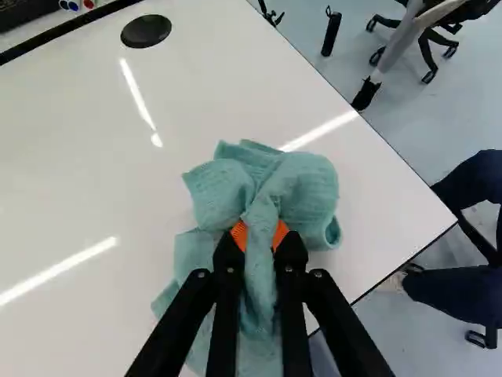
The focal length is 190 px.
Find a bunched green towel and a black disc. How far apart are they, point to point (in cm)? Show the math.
Bunched green towel: at (306, 189), depth ≈ 14.4 cm
Black disc: at (146, 32), depth ≈ 31.7 cm
Offset in the image plane ≈ 35.9 cm
Depth offset = 31.7 − 14.4 = 17.3 cm
Total distance = √(offset in the image plane² + depth offset²) = √(35.9² + 17.3²) = 39.9 cm
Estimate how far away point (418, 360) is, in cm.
77.7
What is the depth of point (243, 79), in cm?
28.0
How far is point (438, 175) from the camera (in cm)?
109.8
